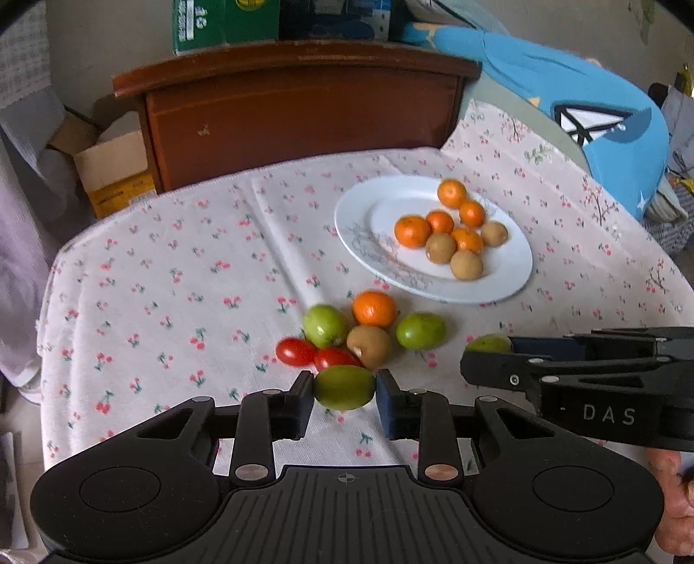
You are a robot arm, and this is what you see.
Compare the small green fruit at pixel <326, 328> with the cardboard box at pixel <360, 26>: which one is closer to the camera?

The small green fruit

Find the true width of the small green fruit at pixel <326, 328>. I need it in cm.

2.9 centimeters

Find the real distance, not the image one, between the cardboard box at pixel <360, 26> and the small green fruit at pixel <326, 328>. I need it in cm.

57.5 centimeters

